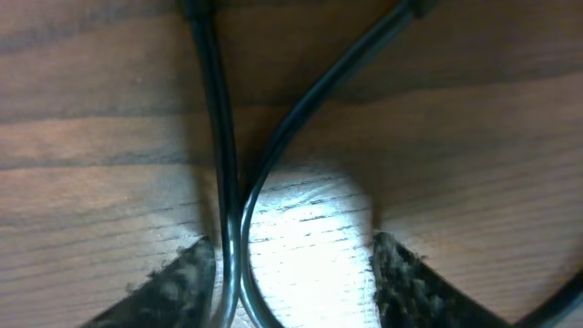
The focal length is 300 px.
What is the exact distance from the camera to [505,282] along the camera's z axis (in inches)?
4.42

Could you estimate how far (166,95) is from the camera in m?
0.085

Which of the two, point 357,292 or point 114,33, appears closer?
point 114,33

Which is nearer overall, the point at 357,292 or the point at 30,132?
the point at 30,132

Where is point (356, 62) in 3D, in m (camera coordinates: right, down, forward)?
(0.018, -0.027, 0.080)

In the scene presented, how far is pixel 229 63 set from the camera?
81 millimetres

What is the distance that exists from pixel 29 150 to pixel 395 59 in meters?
0.113

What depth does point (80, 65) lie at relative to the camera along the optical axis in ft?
0.267

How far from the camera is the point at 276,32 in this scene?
7.8 centimetres

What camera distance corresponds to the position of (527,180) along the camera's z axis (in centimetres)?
9.6

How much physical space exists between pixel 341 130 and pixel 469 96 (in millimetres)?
38

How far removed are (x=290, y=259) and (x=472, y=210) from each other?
0.065m

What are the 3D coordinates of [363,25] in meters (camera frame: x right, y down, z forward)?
(0.020, -0.036, 0.077)

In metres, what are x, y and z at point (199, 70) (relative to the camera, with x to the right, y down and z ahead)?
(-0.025, -0.026, 0.082)

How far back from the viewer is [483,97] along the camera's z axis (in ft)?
0.280

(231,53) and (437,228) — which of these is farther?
(437,228)

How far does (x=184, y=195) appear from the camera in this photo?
97mm

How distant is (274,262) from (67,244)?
74mm

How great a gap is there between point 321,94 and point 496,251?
3.46 inches

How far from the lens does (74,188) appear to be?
0.314 feet

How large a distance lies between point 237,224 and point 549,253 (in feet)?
0.372
